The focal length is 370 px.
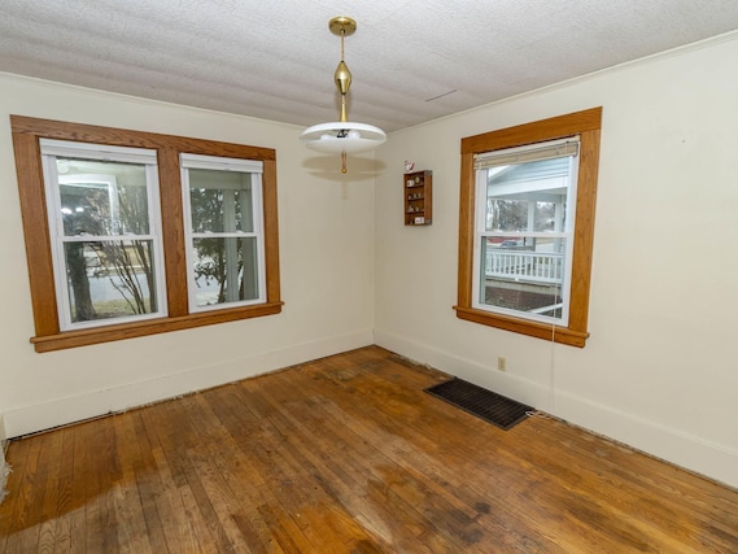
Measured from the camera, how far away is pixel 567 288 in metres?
2.75

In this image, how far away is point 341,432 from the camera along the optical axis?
2.68m

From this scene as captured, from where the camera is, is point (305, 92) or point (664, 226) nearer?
point (664, 226)

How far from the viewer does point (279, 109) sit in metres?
3.17

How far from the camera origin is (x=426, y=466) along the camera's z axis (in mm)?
2296

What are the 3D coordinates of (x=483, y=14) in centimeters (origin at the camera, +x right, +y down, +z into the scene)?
(54, -124, 176)

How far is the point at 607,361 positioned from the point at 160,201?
3591mm

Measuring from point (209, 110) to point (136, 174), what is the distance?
80 centimetres

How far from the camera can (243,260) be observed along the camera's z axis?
3631mm

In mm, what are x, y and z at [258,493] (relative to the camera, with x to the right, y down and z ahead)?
(-615, 1208, 2081)

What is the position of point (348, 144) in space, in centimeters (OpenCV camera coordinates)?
(-10, -61, 172)

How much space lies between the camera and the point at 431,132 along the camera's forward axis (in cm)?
361

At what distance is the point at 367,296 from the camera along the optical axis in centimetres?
449

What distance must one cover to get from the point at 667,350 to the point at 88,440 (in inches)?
152

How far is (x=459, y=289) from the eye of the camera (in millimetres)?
3483

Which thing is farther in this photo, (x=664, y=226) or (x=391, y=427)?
(x=391, y=427)

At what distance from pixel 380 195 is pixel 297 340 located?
1869 mm

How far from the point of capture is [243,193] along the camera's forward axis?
3553 mm

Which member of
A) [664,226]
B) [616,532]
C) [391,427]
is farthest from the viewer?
[391,427]

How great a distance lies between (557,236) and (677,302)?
2.78 feet

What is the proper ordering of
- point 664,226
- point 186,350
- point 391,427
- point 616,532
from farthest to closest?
point 186,350 > point 391,427 > point 664,226 > point 616,532

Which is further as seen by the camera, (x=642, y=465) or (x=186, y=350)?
(x=186, y=350)

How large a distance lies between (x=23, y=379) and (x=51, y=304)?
1.82ft
